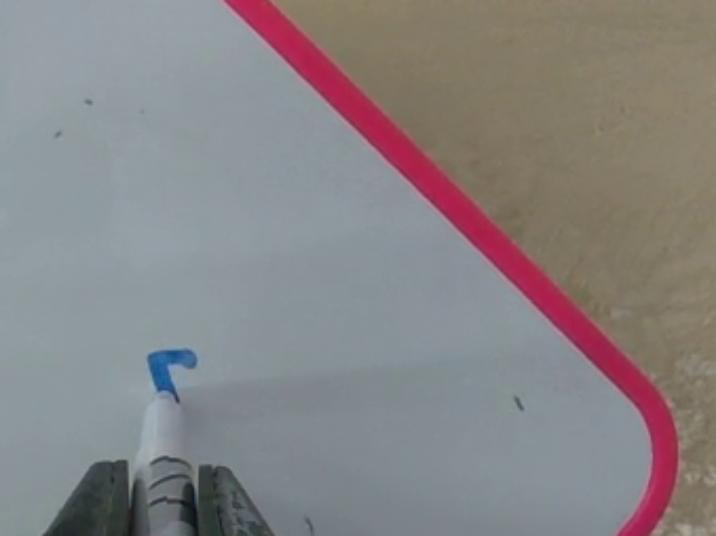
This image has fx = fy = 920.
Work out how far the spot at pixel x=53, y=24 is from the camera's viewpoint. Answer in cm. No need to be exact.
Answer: 15 centimetres.
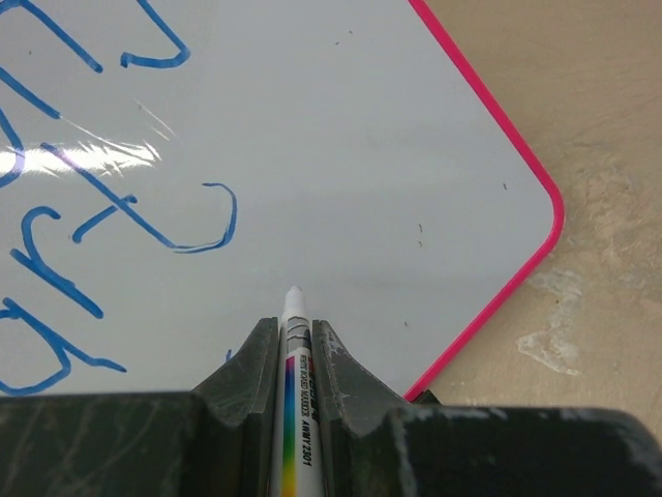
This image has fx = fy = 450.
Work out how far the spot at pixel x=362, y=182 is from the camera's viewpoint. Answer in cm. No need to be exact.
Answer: 21 centimetres.
